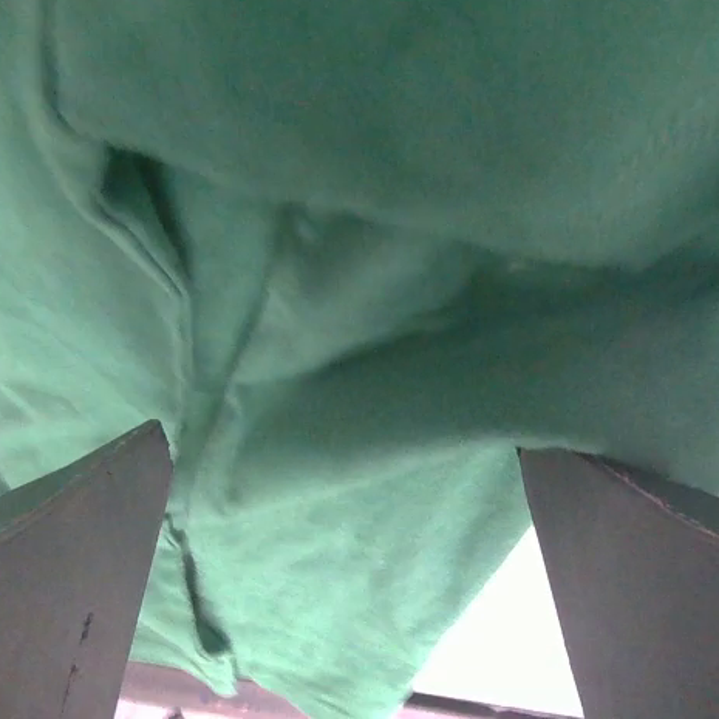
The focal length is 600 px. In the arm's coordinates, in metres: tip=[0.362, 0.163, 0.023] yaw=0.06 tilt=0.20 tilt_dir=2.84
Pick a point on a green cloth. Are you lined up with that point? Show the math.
Green cloth: at (381, 232)
Spot straight below the gripper: (341, 427)
Gap right in the picture ~ 0.006 m
Gap up in the picture ~ 0.053 m
Picture right, in the arm's axes = (cos(yaw), sin(yaw)) = (cos(0.06), sin(0.06)) = (0.998, 0.060)
Picture up, in the arm's axes = (-sin(yaw), cos(yaw)) = (-0.060, 0.998)
Move = gap right * picture right + gap up * picture up = 0.006 * (0.998, 0.060) + 0.053 * (-0.060, 0.998) = (0.003, 0.053) m
Goal = tip + move = (0.362, 0.163) + (0.003, 0.053) = (0.365, 0.216) m
Distance to move = sqrt(0.003**2 + 0.053**2) = 0.053 m
Lined up (within 0.02 m)? 0.053 >= 0.02, so no
